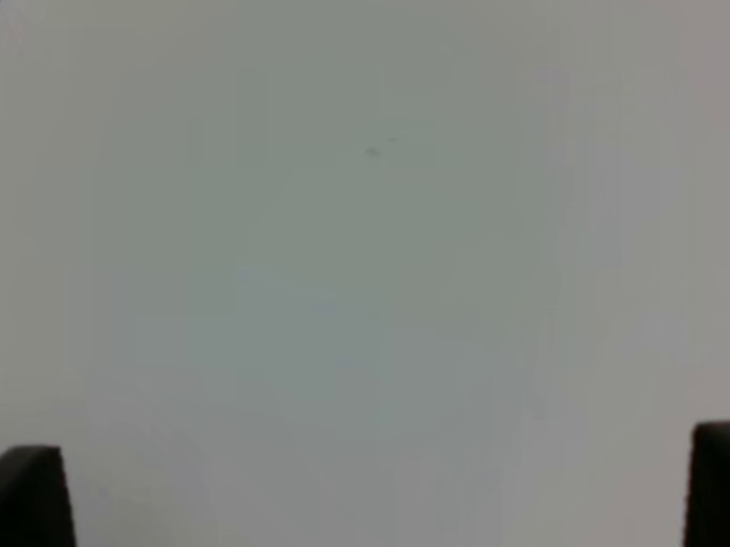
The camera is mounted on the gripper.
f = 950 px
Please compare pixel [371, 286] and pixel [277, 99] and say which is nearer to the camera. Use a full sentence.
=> Between pixel [371, 286] and pixel [277, 99], the one that comes first in depth is pixel [371, 286].
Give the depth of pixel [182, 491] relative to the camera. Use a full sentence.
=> Pixel [182, 491] sits 370 mm from the camera.
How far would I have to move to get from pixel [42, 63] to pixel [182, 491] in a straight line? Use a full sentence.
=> The distance from pixel [42, 63] to pixel [182, 491] is 279 mm.
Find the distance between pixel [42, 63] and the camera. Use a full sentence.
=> From where the picture was taken, pixel [42, 63] is about 527 mm away.
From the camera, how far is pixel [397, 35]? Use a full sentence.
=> From where the picture was taken, pixel [397, 35] is about 541 mm away.
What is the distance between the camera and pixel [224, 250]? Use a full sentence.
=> Pixel [224, 250] has a depth from the camera of 443 mm.
